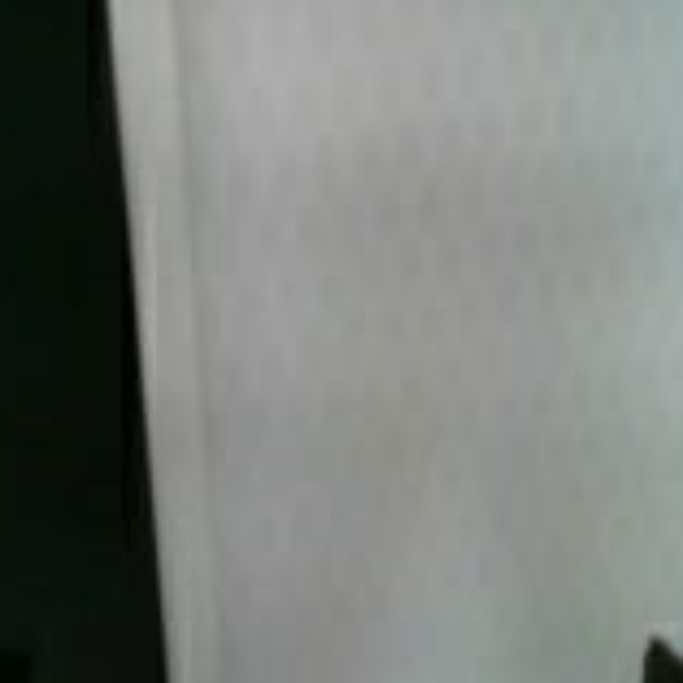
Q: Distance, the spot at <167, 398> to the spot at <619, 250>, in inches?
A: Around 3.3 inches
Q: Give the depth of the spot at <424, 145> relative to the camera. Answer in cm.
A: Around 11.7 centimetres
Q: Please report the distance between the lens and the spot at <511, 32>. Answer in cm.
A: Around 11.7 centimetres
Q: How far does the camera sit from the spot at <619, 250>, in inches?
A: Around 5.1 inches
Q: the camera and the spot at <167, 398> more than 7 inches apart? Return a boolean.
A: False
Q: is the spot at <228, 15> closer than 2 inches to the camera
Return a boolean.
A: False
